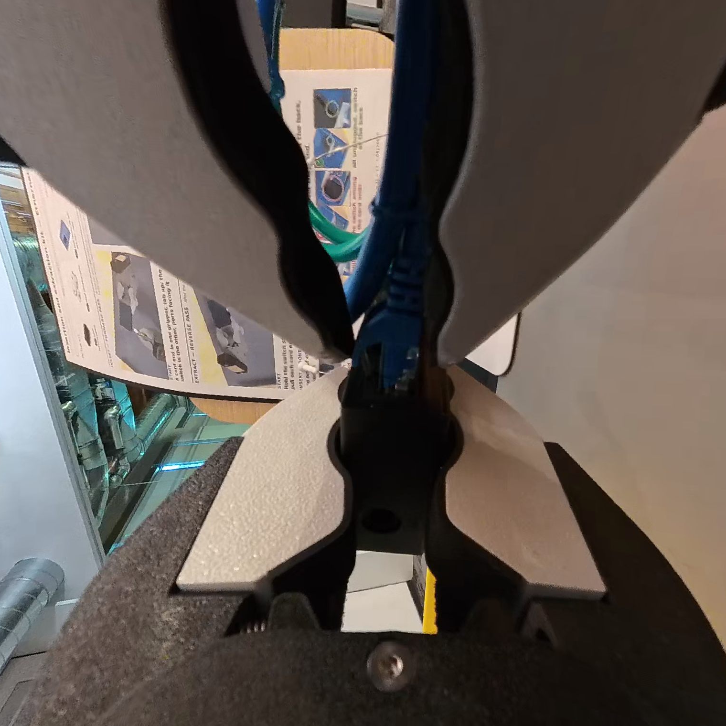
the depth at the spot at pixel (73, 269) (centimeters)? 46.5
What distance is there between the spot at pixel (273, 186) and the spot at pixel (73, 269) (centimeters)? 51.9
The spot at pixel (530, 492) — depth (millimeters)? 75
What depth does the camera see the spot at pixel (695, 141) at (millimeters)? 217
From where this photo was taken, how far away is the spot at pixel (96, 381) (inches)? 160.1
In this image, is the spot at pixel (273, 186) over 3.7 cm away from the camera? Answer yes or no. Yes
